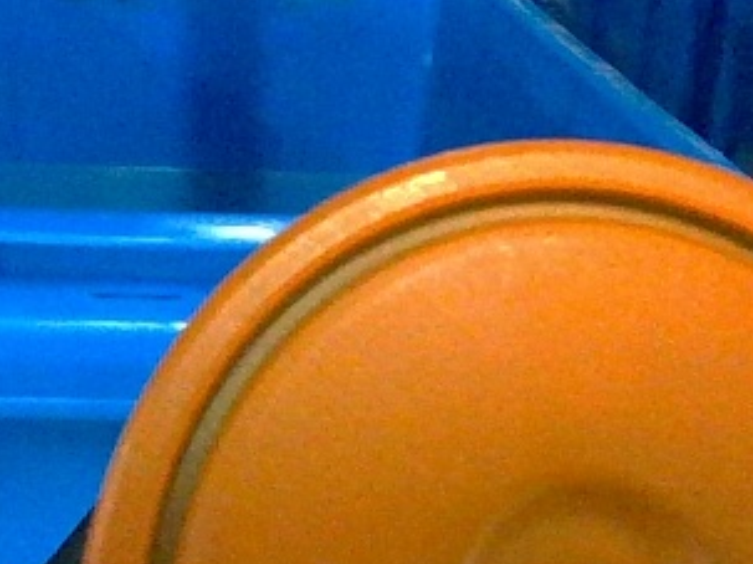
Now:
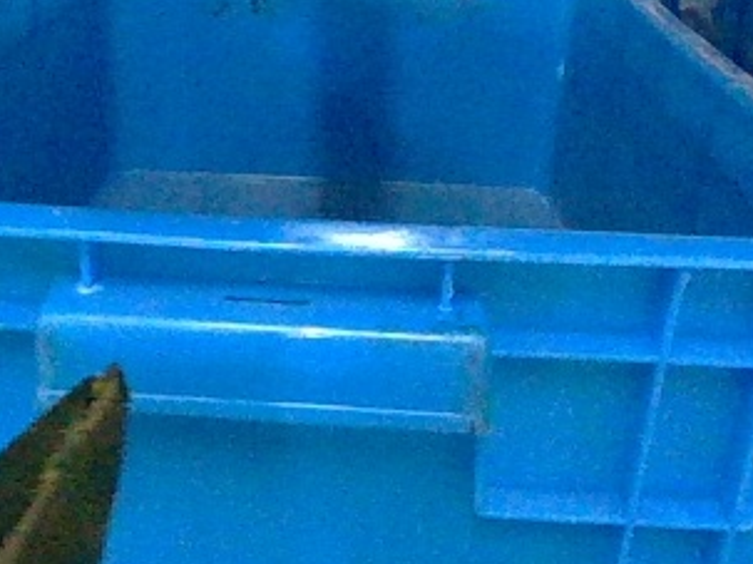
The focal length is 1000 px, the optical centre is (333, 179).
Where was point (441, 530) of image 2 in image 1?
hidden
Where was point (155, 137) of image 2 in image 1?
[18, 129]
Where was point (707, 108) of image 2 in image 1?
[569, 96]
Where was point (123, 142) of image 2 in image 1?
out of view
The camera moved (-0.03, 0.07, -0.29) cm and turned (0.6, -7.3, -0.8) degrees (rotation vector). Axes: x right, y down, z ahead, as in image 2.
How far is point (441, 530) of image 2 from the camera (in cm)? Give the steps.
In image 1: hidden, so can't triangulate
Depth by eye ≈ 26.5 cm
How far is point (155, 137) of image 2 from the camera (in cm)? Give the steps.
In image 1: (18, 129)
Lens distortion: small
Corrected for the turn = (18, 129) rotated by (-0.6, 7.3, 0.8) degrees = (154, 138)
Disparity in x = 154 - 155 = -1 px, too small to triangulate
Depth by eye ≈ 66.2 cm
